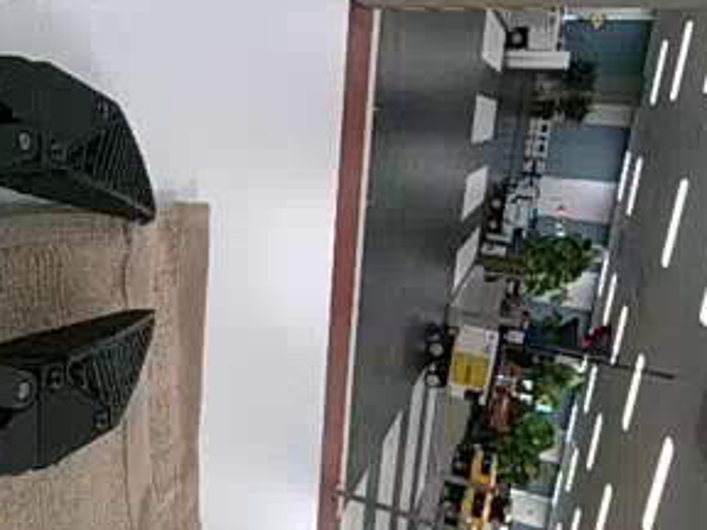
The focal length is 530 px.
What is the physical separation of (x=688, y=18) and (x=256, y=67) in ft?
36.729

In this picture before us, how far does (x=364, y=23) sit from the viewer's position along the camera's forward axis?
2585mm

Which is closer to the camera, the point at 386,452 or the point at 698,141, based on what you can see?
the point at 386,452

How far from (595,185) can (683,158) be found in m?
6.505

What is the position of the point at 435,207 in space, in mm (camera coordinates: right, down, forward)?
(757, -536, 4974)

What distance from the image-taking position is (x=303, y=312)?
1.278 ft

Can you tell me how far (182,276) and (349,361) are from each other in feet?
10.221

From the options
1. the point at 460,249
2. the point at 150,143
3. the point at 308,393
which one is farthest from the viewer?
the point at 460,249

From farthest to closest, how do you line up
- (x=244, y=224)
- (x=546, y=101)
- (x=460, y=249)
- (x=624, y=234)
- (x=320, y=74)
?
(x=546, y=101) → (x=624, y=234) → (x=460, y=249) → (x=320, y=74) → (x=244, y=224)

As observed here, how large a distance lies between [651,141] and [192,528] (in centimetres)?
1205.2

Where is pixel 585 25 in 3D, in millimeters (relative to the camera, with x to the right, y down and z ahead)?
(5779, -5985, 13382)

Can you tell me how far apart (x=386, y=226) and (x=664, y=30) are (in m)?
10.799

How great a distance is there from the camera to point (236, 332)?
30.4cm

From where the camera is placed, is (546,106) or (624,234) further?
(546,106)

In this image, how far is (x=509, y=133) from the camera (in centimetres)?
984.6

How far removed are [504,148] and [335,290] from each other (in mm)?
7471

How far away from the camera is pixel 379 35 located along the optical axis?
283.3 centimetres

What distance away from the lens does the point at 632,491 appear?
722.3 cm

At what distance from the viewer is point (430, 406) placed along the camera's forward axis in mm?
6338

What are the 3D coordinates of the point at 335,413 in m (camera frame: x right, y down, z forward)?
(-0.115, 0.899, 3.215)

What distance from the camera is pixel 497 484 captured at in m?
9.785

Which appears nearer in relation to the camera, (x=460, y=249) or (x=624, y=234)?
(x=460, y=249)

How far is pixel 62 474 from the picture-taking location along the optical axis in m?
0.193
